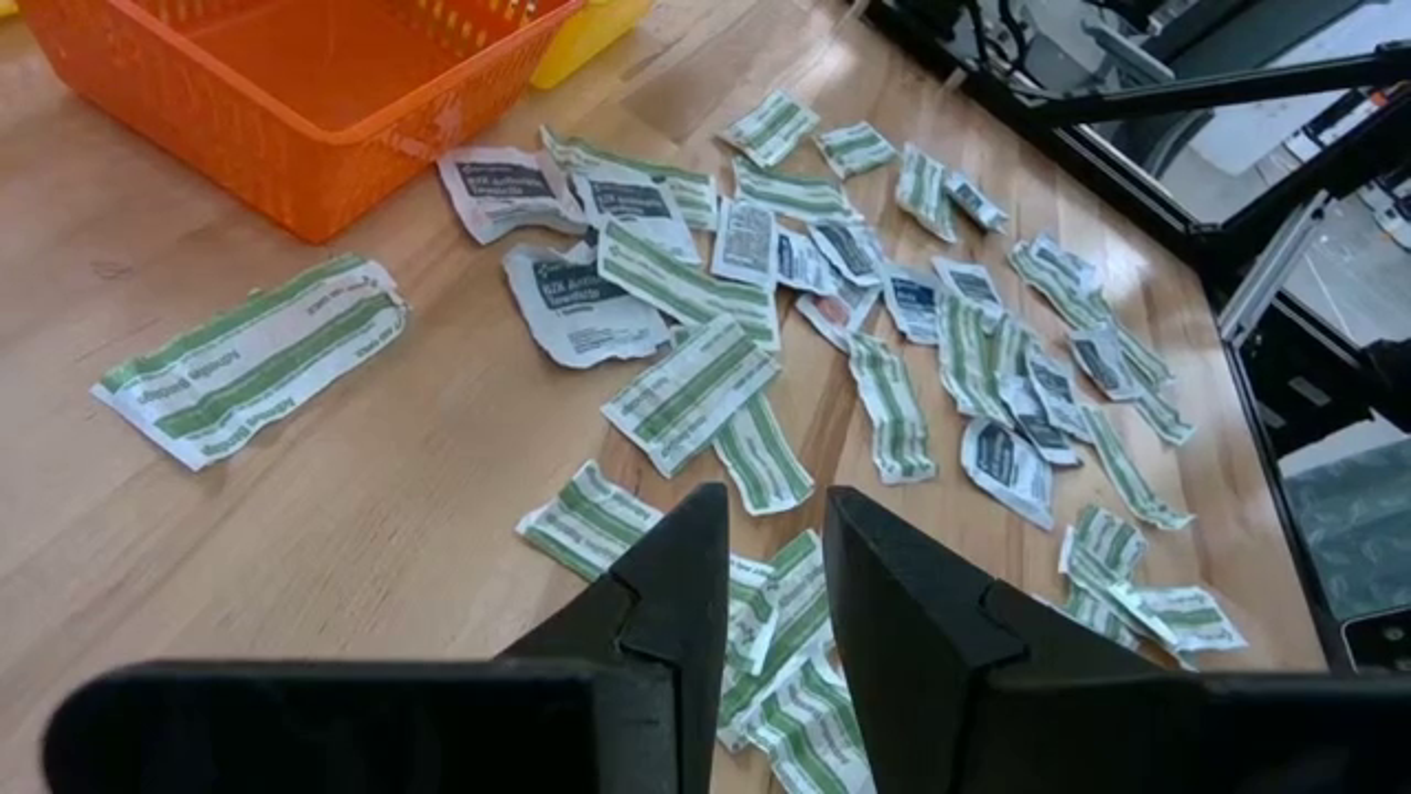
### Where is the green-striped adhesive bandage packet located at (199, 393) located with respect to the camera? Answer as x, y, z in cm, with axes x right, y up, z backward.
(-13.9, 0.3, -19.2)

